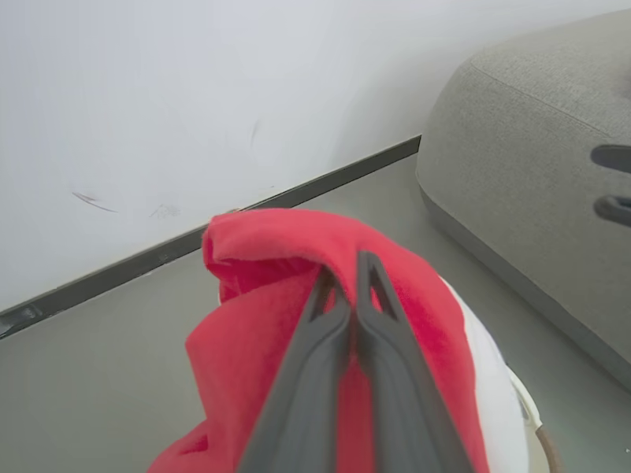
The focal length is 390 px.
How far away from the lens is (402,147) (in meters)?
0.890

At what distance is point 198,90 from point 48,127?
18.9 centimetres

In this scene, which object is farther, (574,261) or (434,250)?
(434,250)

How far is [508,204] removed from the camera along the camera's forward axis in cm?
50.1

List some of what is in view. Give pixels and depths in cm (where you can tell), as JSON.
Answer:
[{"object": "red fabric", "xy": [265, 330]}, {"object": "grey seat", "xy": [547, 171], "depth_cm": 43.4}]

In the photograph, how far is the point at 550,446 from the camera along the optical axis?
1.140ft

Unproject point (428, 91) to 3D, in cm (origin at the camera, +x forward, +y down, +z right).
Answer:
(81.3, -31.8, 24.9)

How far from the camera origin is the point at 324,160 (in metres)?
0.786

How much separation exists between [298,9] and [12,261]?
0.547 meters

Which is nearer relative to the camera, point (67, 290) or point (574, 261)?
point (574, 261)

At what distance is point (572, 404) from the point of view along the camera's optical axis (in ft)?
1.707

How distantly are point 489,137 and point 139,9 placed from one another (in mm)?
462

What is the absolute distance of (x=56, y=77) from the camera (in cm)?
46.4

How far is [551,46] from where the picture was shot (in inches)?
18.68

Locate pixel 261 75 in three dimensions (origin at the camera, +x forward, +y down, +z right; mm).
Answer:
(592, -247, -81)

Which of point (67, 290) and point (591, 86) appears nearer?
point (591, 86)

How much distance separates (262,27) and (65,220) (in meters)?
0.396

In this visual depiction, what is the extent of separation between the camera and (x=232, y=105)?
60.2 cm
